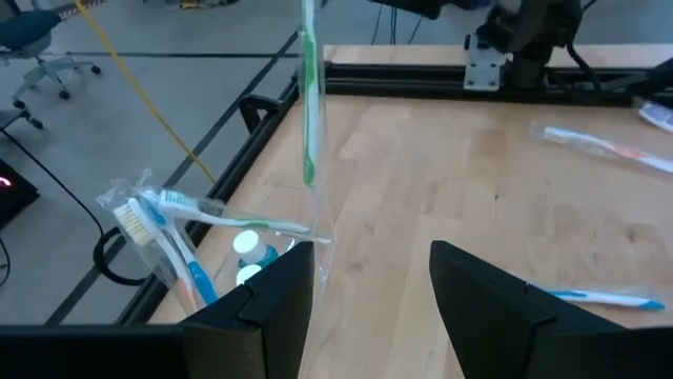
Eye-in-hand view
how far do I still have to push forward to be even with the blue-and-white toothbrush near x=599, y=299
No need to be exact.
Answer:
Looks like 0.15 m.
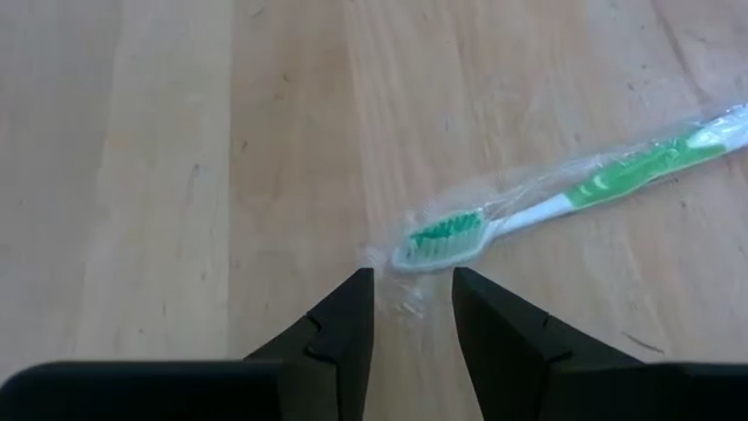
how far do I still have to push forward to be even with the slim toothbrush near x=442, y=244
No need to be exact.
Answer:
Looks like 0.02 m.
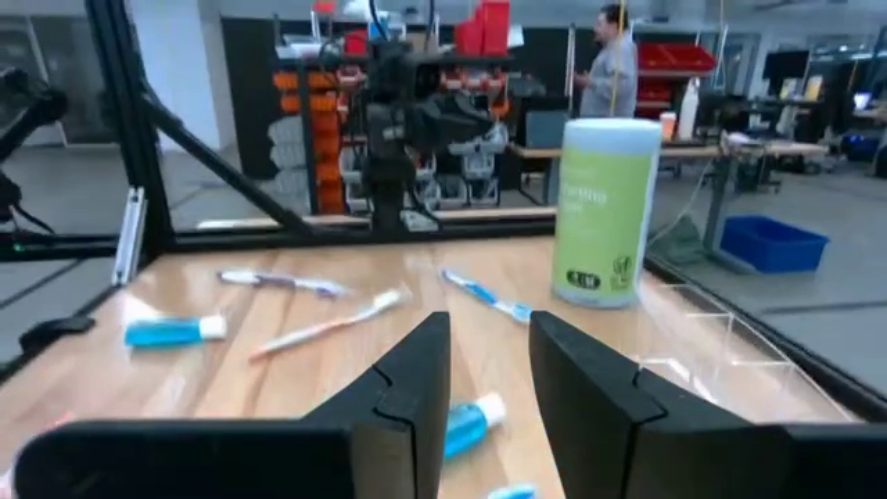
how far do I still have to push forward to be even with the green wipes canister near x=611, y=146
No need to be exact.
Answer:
Looks like 0.38 m.
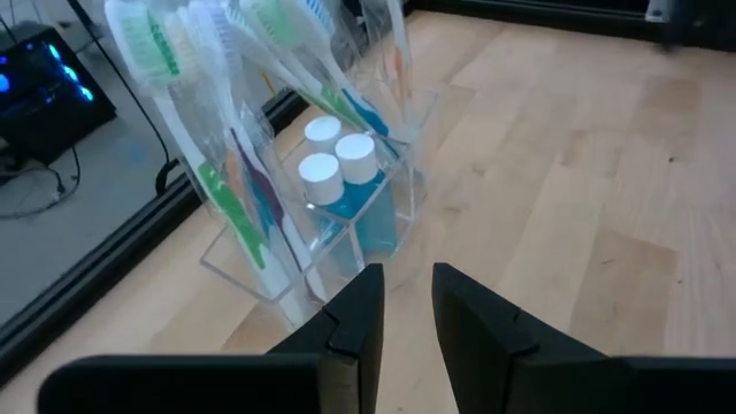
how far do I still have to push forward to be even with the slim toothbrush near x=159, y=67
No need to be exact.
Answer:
Looks like 0.05 m.
